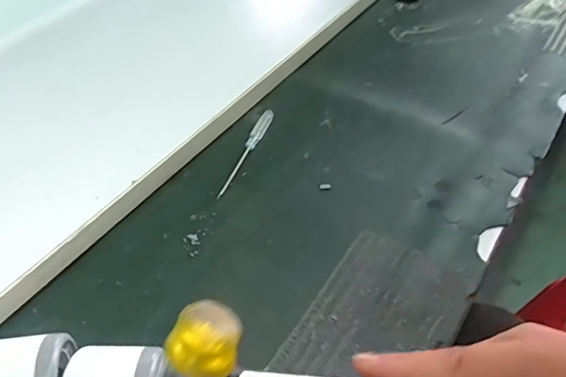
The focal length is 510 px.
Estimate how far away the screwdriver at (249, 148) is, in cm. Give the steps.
Edges: (270, 109), (217, 200)
Physical size across the line of sight ≈ 10.1 cm
Size in the image = √((270 − 217)² + (200 − 109)²) = 105 px
Distance = focal length × physical size ÷ size in the image = 510 × 10.1 ÷ 105 = 49.1 cm
